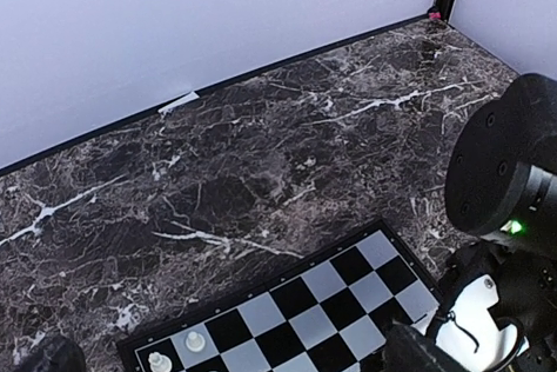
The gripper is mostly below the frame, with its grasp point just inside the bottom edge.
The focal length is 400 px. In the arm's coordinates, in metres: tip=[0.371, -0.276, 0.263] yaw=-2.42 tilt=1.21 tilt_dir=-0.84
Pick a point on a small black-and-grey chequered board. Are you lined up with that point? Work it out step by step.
Small black-and-grey chequered board: at (289, 339)
Where the gripper would land if lowered straight down: below the image
Gap right in the image: about 0.043 m
Gap up in the image: about 0.075 m
Image right, in the arm's axes = (cos(yaw), sin(yaw)) = (cos(-2.42), sin(-2.42)) = (-0.751, -0.661)
Image up, in the arm's axes = (-sin(yaw), cos(yaw)) = (0.661, -0.751)
Move = gap right * image right + gap up * image up = 0.043 * (-0.751, -0.661) + 0.075 * (0.661, -0.751) = (0.017, -0.085) m
Goal = tip + move = (0.371, -0.276) + (0.017, -0.085) = (0.388, -0.361) m
Distance to move = sqrt(0.017^2 + (-0.085)^2) = 0.087 m
Lined up (within 0.02 m)? 0.087 >= 0.02, so no
